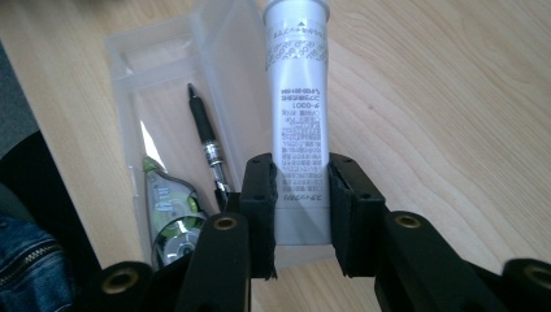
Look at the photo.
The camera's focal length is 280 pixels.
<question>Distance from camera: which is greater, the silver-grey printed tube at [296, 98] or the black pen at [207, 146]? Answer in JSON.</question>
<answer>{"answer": "black pen"}</answer>
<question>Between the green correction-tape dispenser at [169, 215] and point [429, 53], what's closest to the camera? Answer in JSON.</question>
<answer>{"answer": "green correction-tape dispenser at [169, 215]"}</answer>
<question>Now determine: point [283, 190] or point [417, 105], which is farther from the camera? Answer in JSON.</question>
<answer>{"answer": "point [417, 105]"}</answer>
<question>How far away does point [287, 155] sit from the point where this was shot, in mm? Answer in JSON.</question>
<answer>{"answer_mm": 89}</answer>
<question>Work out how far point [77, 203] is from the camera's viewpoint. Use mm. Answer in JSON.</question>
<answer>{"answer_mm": 211}</answer>
